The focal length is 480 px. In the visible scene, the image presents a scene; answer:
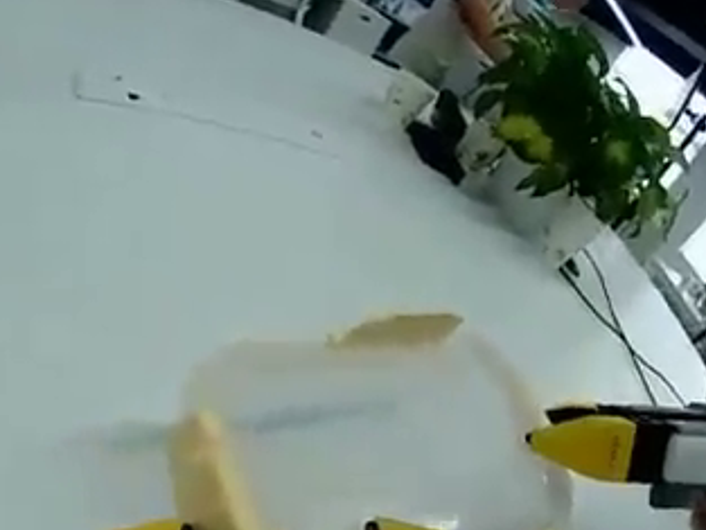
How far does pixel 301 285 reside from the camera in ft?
1.01

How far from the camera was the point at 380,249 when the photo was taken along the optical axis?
405 mm

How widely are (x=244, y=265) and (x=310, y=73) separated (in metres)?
0.50

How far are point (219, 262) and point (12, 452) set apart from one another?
0.17 m

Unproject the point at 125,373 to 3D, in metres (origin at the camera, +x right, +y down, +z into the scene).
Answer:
(-0.100, 0.047, 0.190)

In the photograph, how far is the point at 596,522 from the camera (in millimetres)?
323

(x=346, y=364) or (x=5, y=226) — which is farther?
(x=346, y=364)

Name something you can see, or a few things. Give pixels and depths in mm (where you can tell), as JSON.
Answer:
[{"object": "flat white strip", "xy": [199, 109], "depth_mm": 407}, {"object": "potted green plant", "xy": [571, 120], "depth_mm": 610}, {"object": "clear plastic food container", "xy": [357, 449]}]

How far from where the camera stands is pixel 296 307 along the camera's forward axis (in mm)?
289

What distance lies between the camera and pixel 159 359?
0.20 meters

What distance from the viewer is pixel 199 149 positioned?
35.7cm

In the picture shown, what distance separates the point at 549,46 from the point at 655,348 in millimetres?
654

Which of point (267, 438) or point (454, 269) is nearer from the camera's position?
point (267, 438)

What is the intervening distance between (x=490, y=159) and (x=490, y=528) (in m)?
0.61

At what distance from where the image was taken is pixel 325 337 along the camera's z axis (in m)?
0.29

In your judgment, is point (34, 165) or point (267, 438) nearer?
point (267, 438)

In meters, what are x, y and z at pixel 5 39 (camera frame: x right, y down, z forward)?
(-0.313, -0.225, 0.324)

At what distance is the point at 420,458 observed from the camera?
0.26m
